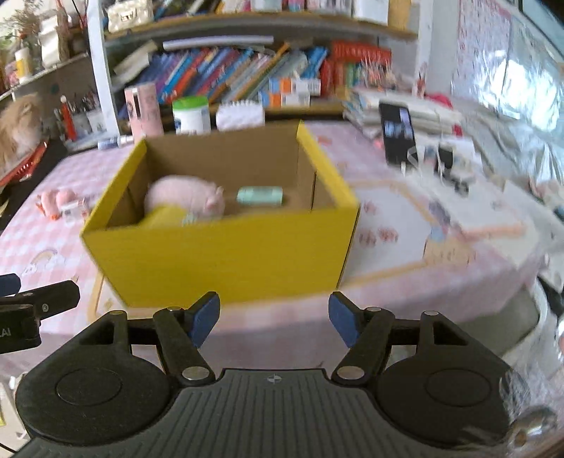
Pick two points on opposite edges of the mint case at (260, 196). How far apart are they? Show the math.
Actual size ≈ 6.7 cm
Edge pixels: (237, 196), (282, 196)
Size in pixels = 282 − 237 = 45 px
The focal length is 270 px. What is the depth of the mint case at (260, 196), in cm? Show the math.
Depth = focal length × actual size ÷ size in pixels = 270 × 6.7 ÷ 45 = 40.2 cm
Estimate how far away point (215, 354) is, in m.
0.265
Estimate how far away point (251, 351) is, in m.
0.271
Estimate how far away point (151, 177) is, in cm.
36.0
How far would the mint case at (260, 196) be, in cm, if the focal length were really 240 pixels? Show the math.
Depth = focal length × actual size ÷ size in pixels = 240 × 6.7 ÷ 45 = 35.7 cm
